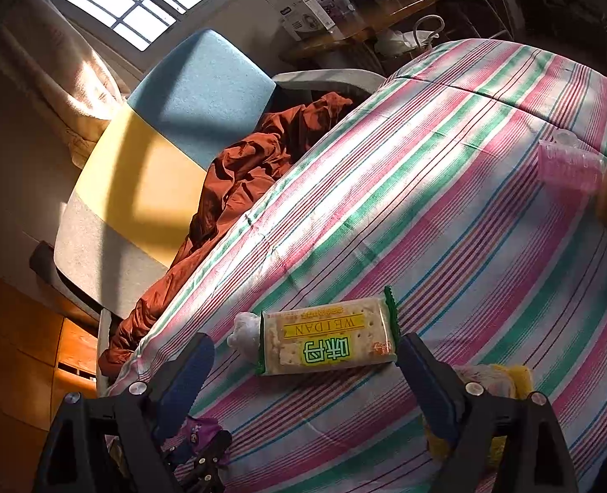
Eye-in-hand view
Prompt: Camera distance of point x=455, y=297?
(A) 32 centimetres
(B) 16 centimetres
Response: B

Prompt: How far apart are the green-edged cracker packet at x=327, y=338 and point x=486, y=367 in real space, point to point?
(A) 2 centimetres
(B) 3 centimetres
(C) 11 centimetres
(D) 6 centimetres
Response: C

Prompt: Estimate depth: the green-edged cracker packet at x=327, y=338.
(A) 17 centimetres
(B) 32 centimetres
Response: A

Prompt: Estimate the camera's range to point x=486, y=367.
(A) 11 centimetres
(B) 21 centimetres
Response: A

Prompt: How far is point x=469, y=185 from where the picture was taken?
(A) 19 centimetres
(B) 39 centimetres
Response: A

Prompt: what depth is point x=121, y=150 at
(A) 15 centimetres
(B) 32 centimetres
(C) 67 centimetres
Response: C

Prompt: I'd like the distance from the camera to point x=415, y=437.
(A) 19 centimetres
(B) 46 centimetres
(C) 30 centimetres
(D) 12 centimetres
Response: D

